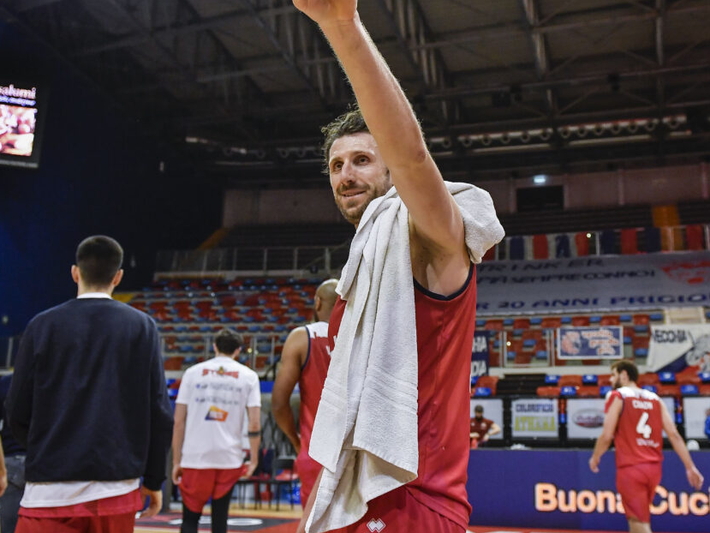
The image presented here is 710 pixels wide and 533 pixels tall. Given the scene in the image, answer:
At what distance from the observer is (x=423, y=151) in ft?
3.59

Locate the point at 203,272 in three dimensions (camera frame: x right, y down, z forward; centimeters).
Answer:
(-456, 17, 2095)

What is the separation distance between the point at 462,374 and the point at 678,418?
10053 mm

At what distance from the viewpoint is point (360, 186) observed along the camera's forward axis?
4.73 ft

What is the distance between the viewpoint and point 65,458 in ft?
8.50

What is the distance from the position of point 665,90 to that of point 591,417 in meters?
11.5

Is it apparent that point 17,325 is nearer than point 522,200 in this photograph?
Yes

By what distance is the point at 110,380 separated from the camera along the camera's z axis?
272 centimetres

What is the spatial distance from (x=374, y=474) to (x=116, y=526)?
1.86 meters

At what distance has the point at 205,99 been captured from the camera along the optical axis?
784 inches

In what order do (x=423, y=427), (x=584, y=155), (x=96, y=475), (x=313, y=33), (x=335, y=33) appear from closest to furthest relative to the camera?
(x=335, y=33), (x=423, y=427), (x=96, y=475), (x=313, y=33), (x=584, y=155)

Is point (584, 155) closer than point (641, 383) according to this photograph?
No

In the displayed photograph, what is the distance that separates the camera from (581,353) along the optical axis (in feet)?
42.3

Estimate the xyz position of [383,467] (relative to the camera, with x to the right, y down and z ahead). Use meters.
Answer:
(0.05, 0.36, 1.19)

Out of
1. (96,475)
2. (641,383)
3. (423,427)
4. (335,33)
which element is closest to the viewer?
(335,33)

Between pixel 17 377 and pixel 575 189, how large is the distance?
21326 mm

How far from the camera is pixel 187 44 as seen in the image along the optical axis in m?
17.3

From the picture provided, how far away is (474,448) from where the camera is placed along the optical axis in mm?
8349

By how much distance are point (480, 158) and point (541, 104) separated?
11.5ft

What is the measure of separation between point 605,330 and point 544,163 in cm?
1021

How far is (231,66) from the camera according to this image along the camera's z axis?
58.1 feet

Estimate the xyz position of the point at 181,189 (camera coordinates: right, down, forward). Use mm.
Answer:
(-5534, -2469, 22208)

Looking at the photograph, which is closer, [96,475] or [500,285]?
[96,475]
